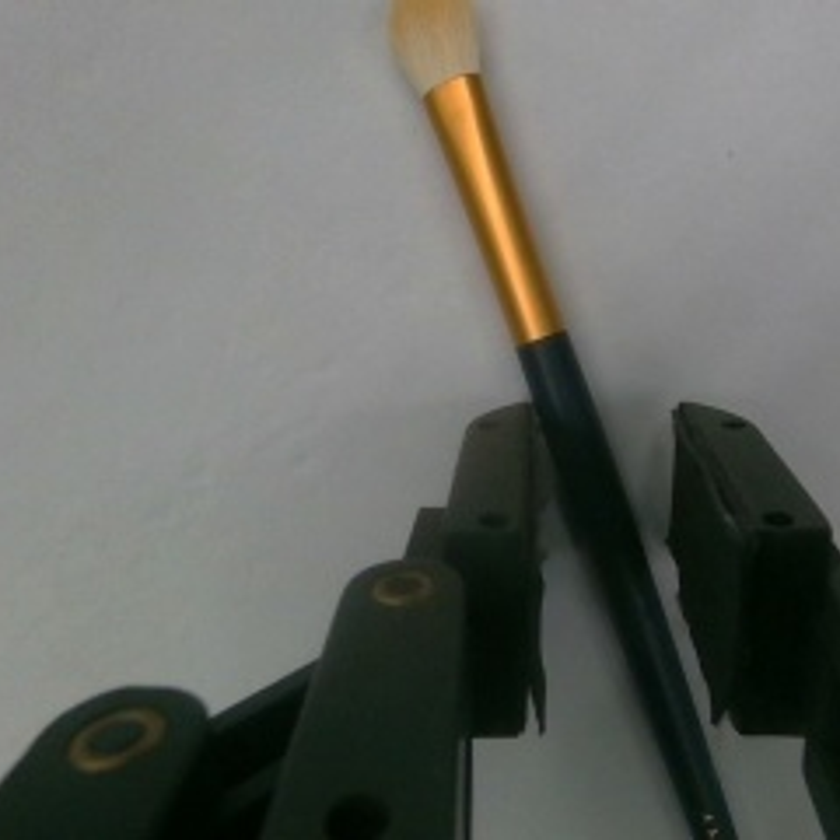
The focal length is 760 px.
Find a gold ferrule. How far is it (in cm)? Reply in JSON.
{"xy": [456, 99], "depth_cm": 10.3}
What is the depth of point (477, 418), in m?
0.11
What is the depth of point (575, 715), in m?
0.11
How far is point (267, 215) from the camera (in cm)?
10.6
